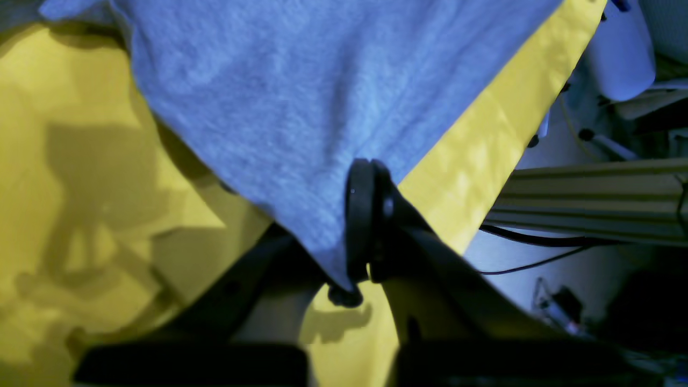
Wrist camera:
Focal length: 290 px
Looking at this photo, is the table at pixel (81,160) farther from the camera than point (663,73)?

nope

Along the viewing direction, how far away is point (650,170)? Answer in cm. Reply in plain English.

26.7 cm or so.

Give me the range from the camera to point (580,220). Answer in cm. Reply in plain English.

Roughly 31.9 cm from the viewpoint.

